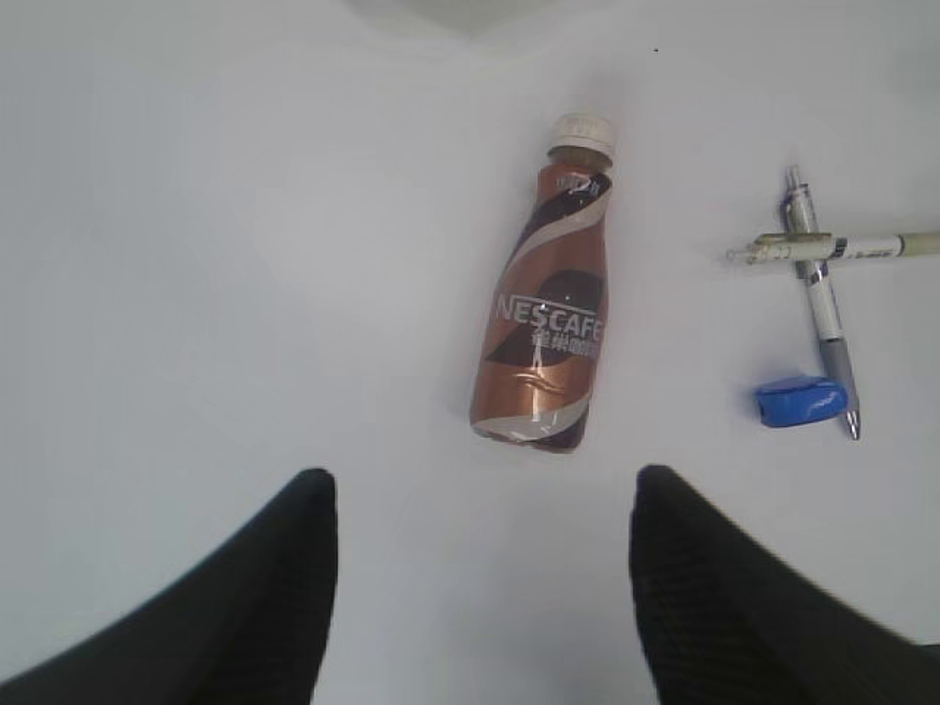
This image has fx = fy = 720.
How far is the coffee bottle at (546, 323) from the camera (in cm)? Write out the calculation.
True size: about 16.3 cm
Endpoints: (522, 443), (589, 115)
Size in the image = sqrt((589 - 522)^2 + (443 - 115)^2) = 335 px
Distance = focal length * true size / size in the image = 720 * 16.3 / 335 = 35.0 cm
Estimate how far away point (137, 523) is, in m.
0.386
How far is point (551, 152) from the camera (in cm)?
36.3
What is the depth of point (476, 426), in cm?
34.8
